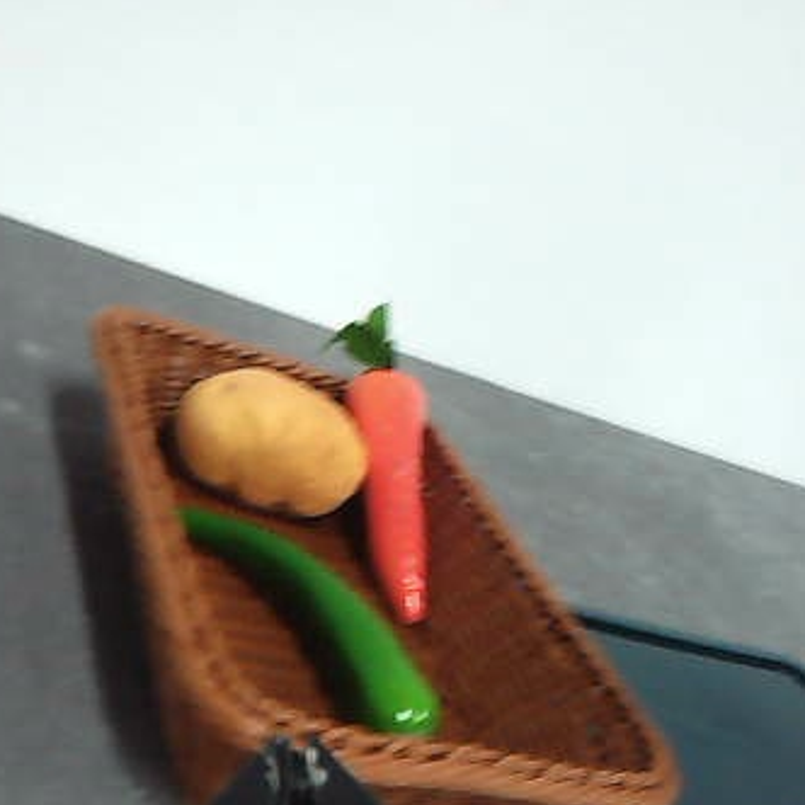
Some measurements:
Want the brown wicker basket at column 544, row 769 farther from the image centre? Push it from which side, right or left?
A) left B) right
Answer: A
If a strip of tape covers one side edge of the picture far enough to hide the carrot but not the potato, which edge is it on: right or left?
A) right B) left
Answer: A
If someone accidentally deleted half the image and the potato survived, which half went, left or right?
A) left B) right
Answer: B
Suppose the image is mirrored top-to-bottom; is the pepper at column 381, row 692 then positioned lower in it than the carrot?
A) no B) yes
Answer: A
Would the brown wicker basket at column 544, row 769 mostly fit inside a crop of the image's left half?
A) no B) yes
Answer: A
